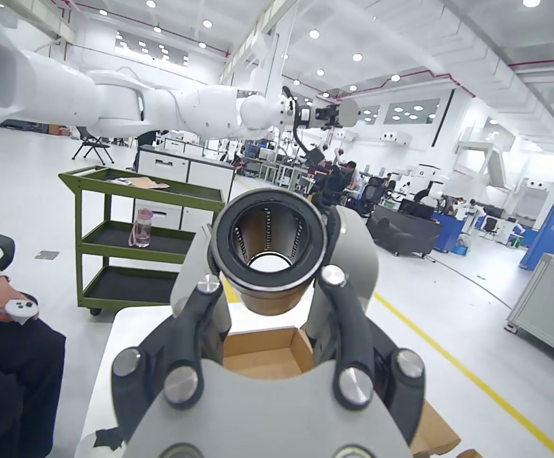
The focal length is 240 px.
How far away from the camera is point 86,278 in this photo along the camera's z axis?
1.493 metres

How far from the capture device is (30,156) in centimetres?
370.2

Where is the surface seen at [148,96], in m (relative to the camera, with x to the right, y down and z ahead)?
(-0.259, -0.265, 0.453)

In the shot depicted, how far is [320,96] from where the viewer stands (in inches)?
243.47

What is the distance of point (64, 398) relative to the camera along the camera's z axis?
0.861 metres

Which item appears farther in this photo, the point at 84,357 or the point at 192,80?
the point at 192,80

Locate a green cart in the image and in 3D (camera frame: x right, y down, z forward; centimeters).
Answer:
(146,249), at (-71.3, 11.2, 125.8)

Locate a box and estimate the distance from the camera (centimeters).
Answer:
(266, 352), 57.3 centimeters

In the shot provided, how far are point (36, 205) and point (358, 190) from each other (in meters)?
4.697

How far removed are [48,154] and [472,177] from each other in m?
8.639

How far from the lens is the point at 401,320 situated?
1770 millimetres

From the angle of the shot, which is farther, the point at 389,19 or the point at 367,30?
the point at 367,30

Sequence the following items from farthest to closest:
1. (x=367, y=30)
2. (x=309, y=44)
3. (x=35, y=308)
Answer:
(x=309, y=44) > (x=367, y=30) > (x=35, y=308)

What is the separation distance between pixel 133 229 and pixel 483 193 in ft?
22.146

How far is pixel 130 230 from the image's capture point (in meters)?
1.389

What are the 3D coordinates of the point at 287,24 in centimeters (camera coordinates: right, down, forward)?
(17.2, -354.1, 382.0)

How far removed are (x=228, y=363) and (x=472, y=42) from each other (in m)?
4.926

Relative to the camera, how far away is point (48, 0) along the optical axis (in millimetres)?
4695

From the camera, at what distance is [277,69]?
411.3cm

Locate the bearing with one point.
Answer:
[273,283]
